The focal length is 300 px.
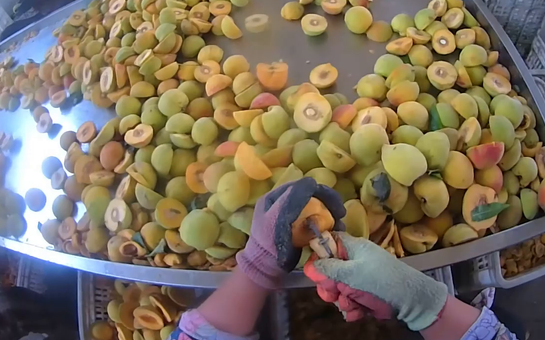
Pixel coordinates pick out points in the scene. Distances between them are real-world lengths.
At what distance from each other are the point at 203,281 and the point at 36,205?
53.9cm

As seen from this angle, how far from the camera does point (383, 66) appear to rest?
21.72 inches

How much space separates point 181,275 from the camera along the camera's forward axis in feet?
1.412

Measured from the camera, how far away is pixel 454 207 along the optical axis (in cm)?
42.0

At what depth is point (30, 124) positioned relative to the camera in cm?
81.5

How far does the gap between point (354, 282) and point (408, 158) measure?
187mm

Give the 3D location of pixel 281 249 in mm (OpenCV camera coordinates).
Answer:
(10, 84, 316)

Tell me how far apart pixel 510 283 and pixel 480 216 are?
0.274m

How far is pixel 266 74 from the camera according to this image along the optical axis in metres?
0.576

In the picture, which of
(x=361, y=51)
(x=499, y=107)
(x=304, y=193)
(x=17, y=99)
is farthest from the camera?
(x=17, y=99)

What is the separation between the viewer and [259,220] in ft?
1.091

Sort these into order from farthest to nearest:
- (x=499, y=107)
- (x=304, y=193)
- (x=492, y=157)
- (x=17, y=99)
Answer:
(x=17, y=99)
(x=499, y=107)
(x=492, y=157)
(x=304, y=193)

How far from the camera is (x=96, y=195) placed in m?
0.541

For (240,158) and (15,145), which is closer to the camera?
(240,158)

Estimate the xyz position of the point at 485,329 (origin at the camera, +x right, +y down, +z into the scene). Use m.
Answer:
(0.227, 0.185, 0.235)

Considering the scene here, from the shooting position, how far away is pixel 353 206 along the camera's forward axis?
405mm

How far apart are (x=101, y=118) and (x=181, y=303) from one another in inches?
20.23

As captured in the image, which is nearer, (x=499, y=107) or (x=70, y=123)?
(x=499, y=107)

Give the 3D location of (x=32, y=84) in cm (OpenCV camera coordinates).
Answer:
(-87.1, -26.9, 81.2)

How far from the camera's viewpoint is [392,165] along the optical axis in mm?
384

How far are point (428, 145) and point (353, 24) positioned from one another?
0.369m

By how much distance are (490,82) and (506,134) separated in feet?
0.518
